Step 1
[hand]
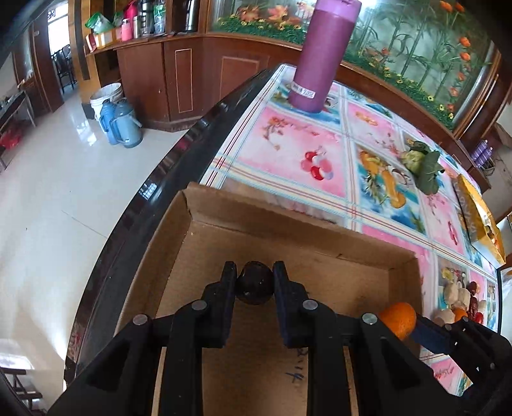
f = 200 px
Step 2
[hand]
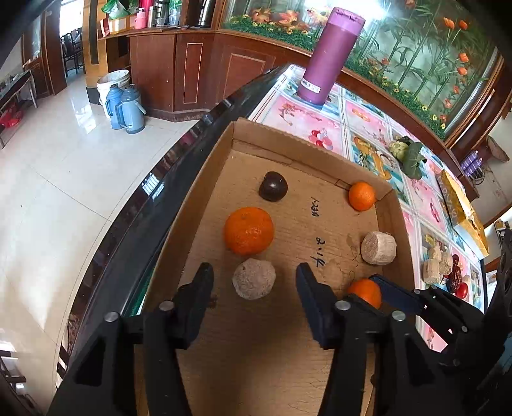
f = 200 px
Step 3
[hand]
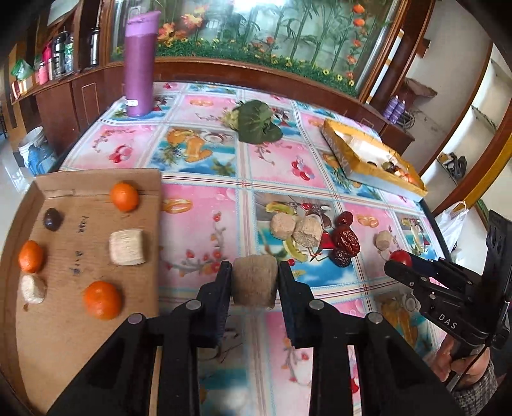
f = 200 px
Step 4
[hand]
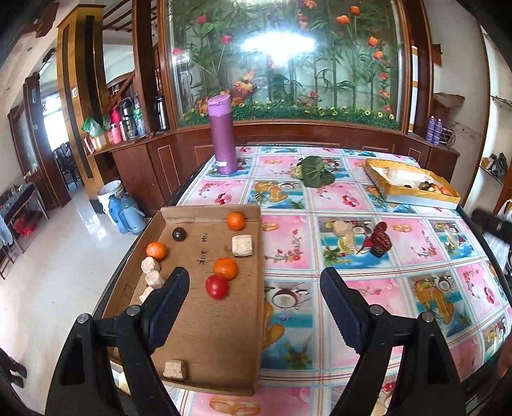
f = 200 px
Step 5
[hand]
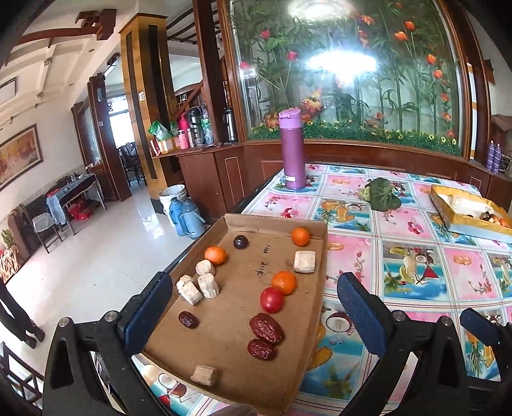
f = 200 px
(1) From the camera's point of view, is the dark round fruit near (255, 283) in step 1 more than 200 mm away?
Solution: no
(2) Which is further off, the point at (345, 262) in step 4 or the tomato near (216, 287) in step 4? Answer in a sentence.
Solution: The point at (345, 262) in step 4 is further.
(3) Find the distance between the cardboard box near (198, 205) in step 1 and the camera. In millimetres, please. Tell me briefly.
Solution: 139 mm, roughly.
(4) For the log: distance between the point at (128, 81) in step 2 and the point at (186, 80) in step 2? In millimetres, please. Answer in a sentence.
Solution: It's about 516 mm.
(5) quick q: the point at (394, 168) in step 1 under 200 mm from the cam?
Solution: no
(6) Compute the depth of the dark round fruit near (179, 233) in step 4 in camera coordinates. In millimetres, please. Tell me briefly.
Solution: Roughly 329 mm.
